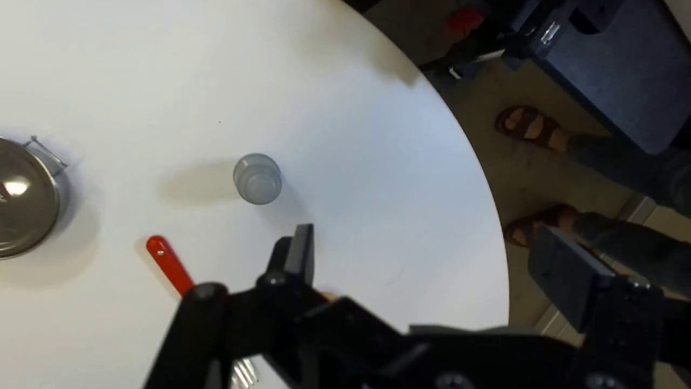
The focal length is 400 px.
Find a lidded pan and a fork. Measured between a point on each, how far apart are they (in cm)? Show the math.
Lidded pan: at (25, 200), depth ≈ 33.2 cm
Fork: at (170, 265), depth ≈ 38.8 cm
Offset in the image plane ≈ 11.6 cm
Depth offset = 38.8 − 33.2 = 5.6 cm
Total distance = √(offset in the image plane² + depth offset²) = √(11.6² + 5.6²) = 12.9 cm
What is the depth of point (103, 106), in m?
0.35
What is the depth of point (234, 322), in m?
0.11
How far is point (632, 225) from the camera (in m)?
1.12
